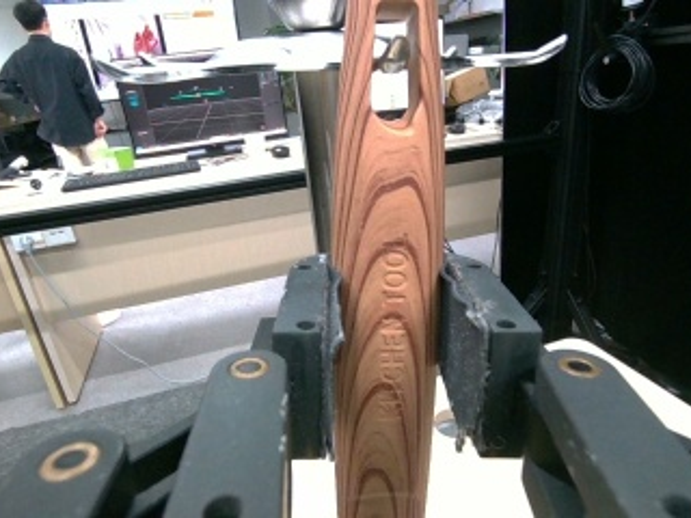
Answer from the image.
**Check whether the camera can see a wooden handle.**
yes

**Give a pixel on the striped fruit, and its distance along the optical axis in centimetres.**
No striped fruit in view, so I can't say.

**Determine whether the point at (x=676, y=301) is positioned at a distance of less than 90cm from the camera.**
no

